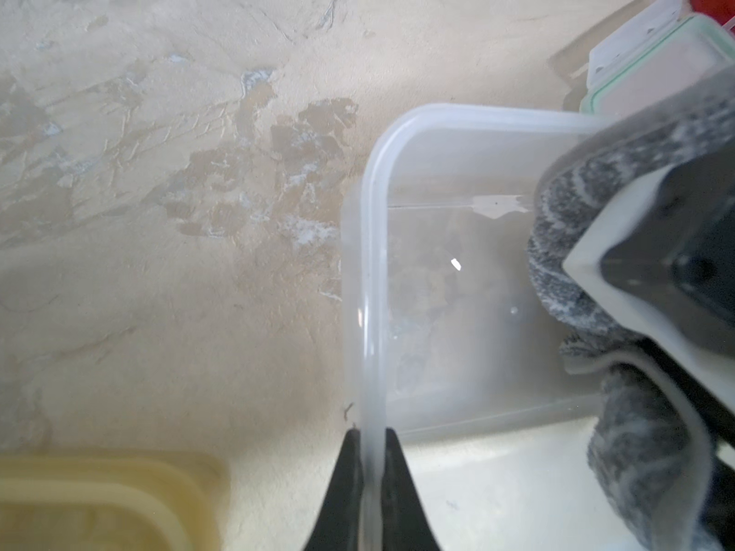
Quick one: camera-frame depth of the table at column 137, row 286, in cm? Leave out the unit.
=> 15.5
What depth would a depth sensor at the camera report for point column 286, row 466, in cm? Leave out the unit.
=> 14.6
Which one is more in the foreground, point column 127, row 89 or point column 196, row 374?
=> point column 196, row 374
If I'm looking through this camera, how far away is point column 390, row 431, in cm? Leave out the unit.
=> 9.1
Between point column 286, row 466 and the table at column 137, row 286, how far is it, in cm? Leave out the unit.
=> 10.9
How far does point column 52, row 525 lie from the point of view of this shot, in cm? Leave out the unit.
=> 13.1
